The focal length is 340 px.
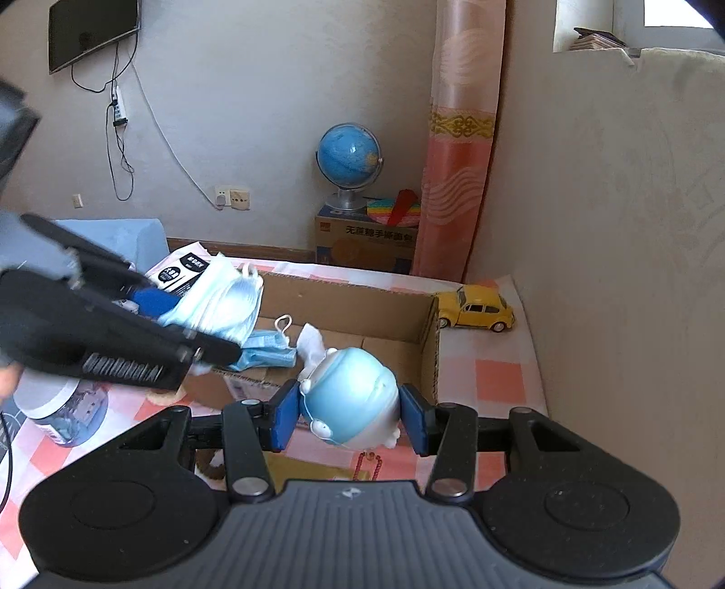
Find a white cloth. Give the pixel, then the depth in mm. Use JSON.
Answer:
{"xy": [311, 342], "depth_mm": 309}

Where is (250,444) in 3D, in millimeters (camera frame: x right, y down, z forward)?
(-26, 34, 78)

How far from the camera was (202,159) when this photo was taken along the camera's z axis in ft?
3.930

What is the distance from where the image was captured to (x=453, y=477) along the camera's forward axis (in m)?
0.064

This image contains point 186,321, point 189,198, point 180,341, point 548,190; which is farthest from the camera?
point 189,198

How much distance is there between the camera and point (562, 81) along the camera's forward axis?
0.985 feet

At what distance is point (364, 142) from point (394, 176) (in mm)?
241

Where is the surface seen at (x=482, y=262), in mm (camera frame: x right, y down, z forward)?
(293, -107, 718)

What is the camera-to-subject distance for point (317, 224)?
3.435 feet

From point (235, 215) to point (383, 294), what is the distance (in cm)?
121.1

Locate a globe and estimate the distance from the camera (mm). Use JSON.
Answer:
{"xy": [349, 156], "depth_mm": 927}

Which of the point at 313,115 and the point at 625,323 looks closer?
the point at 625,323

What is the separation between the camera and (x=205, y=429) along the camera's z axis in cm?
9.0

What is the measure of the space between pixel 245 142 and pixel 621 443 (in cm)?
135.4

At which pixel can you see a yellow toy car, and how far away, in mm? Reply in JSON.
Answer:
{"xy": [476, 311], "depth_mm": 379}

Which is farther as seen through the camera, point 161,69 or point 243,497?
point 161,69

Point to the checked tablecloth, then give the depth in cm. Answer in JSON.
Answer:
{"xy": [490, 376], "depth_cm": 33.5}

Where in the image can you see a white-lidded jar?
(64, 403)

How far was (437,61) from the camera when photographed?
0.582m

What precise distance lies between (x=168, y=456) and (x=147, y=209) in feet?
5.668

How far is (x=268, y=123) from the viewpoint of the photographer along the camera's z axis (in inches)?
42.32

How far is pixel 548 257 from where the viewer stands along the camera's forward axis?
1.203ft
